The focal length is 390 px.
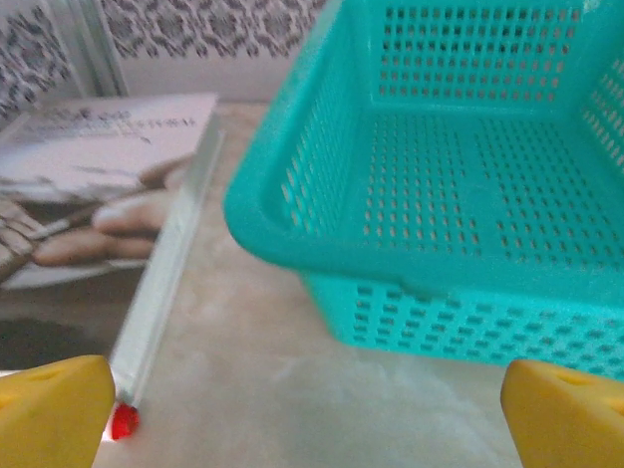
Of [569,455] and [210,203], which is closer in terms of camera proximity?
[569,455]

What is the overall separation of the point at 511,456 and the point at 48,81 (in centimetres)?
49.8

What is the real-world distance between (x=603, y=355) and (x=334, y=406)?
0.12m

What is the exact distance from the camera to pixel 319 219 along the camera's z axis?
0.699 ft

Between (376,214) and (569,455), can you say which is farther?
(376,214)

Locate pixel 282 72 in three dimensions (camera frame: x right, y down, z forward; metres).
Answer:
(-0.034, -0.185, 0.447)

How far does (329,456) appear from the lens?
0.560 ft

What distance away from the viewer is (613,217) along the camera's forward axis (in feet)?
0.88

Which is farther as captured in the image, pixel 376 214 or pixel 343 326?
pixel 376 214

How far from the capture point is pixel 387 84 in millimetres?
393

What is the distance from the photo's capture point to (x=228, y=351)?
0.21 meters

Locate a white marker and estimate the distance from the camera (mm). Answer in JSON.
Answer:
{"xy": [165, 282], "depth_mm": 223}

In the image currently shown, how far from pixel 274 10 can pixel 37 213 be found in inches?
12.08

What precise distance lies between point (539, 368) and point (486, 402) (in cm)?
11.9

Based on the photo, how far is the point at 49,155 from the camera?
11.26 inches

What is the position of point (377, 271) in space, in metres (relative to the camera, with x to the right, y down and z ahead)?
(0.018, 0.011, 0.111)

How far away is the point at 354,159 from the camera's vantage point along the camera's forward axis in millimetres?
323

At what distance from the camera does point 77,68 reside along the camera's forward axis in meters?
0.43
